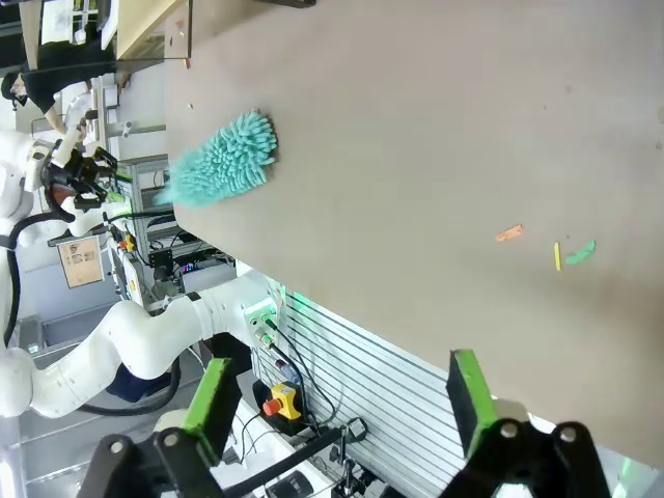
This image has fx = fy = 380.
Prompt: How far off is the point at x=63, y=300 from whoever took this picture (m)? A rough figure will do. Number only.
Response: 3.61

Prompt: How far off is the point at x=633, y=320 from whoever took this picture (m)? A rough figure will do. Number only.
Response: 0.21

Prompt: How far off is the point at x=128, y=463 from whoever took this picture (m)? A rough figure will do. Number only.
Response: 0.08

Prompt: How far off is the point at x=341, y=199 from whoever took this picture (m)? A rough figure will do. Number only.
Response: 0.42

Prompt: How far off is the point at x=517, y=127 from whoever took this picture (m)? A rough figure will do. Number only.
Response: 0.26

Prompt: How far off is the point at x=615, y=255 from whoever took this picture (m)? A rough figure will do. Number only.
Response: 0.22

